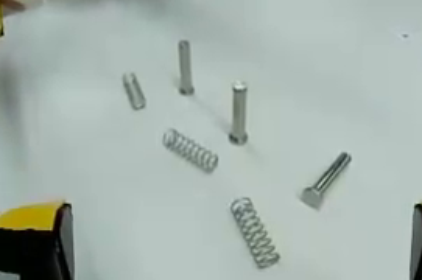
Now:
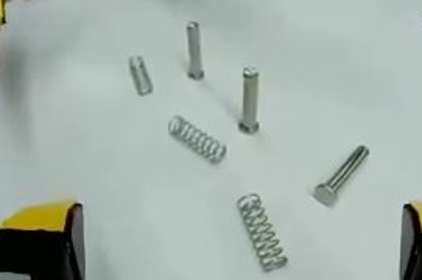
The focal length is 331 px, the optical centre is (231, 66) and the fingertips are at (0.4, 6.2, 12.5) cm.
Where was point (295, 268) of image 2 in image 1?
[286, 266]
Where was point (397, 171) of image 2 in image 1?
[380, 175]
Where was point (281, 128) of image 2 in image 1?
[269, 137]
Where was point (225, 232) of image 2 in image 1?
[217, 236]
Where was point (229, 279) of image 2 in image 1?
out of view
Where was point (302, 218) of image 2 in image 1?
[291, 220]
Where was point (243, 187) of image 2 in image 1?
[235, 192]
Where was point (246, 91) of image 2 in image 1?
[236, 104]
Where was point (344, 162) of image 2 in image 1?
[329, 167]
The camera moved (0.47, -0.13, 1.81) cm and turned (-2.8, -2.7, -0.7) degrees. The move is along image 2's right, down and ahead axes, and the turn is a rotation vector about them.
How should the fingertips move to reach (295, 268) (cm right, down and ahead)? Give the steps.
Match in image 1: (286, 266)
Lens distortion: large, but it mostly cancels out here
With the camera's turn undone = (286, 266) rotated by (2.8, 2.7, 0.7) degrees = (298, 247)
Parallax in y = 247 - 268 = -21 px
Pixels from centre = 247 - 66 = 181 px
Depth = (focal length · move down - pixels from centre · move ahead) / parallax = (331 · (-0.13) - 181 · 1.81) / (-21) = (-43.03 - 327.61) / (-21) = -370.64 / (-21) = 17.6 cm
Right of the camera ≈ 4.0 cm
Down from the camera ≈ 12.6 cm
From the fingertips = (right, down, depth) - fingertips = (4.0, 12.6, 17.6) - (0.4, 6.2, 12.5) = (3.6, 6.4, 5.1) cm
Between the fingers? no
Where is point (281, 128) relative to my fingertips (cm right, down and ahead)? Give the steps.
Match in image 1: (269, 137)
Lens distortion: small
With the camera's turn undone = (269, 137) rotated by (2.8, 2.7, 0.7) degrees = (284, 121)
Parallax in y = 121 - 128 = -7 px, too small to triangulate
Estimated depth ≈ 27.4 cm
Right of the camera = (x - centre x) · depth / focal length = (281 - 231) · 27.4 / 331 = 4.1 cm
Down from the camera = (y - centre y) · depth / focal length = (128 - 66) · 27.4 / 331 = 5.1 cm
From the fingertips = (right, down, depth) - fingertips = (4.1, 5.1, 27.4) - (0.4, 6.2, 12.5) = (3.7, -1.1, 14.9) cm
Between the fingers? no
